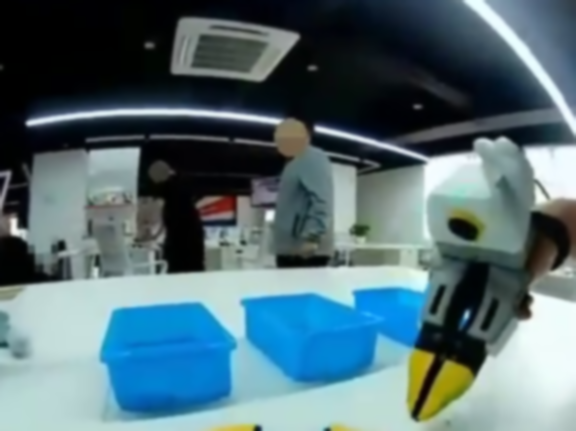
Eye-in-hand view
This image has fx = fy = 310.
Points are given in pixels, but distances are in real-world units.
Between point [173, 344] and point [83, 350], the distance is 131 mm.
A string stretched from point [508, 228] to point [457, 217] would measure 37 mm.
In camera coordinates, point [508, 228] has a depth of 167 mm.
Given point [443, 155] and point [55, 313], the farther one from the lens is point [443, 155].
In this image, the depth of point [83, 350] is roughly 317 mm.
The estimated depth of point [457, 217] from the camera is 186 mm.
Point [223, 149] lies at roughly 5271 mm from the camera.
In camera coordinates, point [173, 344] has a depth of 360 mm.
